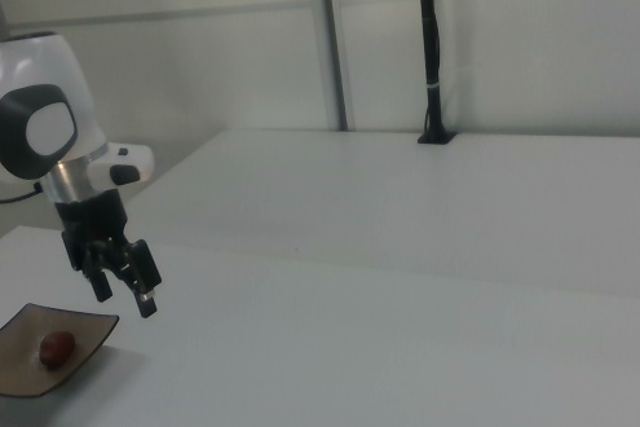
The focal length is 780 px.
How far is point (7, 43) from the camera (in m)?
0.811
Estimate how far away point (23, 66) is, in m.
0.800
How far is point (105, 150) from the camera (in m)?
0.897
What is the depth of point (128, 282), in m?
0.951
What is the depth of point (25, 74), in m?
0.796
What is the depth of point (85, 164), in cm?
87.5
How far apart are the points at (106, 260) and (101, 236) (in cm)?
3.6
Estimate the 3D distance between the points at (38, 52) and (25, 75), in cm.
3.2
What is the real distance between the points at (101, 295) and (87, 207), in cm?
16.6
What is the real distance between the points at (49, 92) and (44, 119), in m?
0.037
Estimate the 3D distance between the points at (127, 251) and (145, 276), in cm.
5.4
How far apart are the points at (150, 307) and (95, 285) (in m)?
0.099
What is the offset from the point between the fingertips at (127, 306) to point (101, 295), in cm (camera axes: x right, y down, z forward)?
-3.8, -1.3, 2.0
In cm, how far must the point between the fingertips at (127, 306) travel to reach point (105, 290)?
4.6
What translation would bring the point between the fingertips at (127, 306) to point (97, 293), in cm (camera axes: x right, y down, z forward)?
-4.2, -1.7, 1.5
